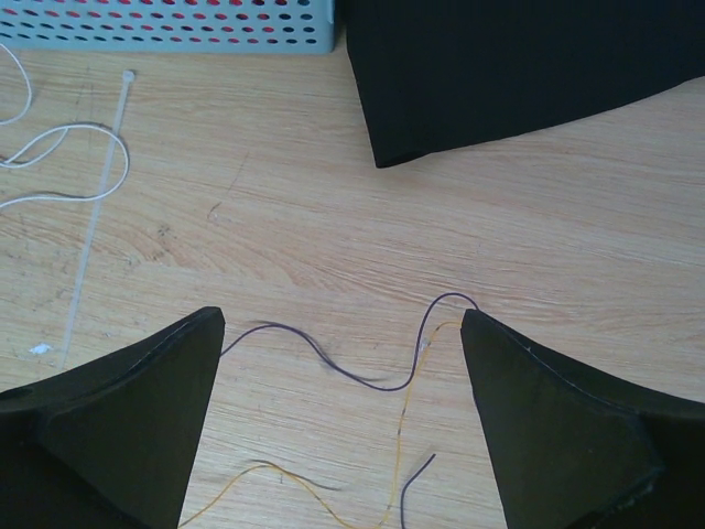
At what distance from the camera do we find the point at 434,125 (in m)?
0.325

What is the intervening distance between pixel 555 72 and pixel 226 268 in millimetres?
295

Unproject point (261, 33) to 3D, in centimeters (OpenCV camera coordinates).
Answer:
(-6.8, -17.0, 31.3)

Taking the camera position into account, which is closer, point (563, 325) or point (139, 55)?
point (563, 325)

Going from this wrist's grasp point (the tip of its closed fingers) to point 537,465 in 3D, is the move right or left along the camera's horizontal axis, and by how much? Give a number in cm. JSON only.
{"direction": "right", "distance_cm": 4.4}

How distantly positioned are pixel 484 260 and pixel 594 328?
3.83 inches

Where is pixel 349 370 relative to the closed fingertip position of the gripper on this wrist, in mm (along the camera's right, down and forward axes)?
(2, 60, 177)

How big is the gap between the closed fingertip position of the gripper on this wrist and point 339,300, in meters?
0.182

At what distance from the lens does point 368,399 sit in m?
0.324

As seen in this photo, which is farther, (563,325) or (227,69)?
(227,69)

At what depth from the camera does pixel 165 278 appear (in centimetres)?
33.5

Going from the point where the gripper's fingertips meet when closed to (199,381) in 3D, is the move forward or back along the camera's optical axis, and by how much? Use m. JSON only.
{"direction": "back", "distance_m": 0.022}

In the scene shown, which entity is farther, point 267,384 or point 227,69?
point 227,69

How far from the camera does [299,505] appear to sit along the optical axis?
318mm

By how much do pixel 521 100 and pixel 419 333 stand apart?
19.5cm

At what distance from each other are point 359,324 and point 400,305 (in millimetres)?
34

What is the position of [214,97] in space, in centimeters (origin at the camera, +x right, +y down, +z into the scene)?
(-11.3, -13.6, 34.6)

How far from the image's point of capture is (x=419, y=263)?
33.2 cm

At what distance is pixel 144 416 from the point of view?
95 millimetres

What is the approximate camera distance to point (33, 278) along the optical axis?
0.336 meters

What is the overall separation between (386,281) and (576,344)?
5.96 inches

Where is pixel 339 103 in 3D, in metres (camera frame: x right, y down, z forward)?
(-0.012, -0.131, 0.344)

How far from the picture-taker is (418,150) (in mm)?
307

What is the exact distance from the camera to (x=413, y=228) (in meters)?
0.334

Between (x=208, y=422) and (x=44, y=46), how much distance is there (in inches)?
12.81

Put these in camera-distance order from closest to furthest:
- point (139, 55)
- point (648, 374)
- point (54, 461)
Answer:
point (54, 461) < point (648, 374) < point (139, 55)

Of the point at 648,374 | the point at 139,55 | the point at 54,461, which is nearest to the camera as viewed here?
the point at 54,461
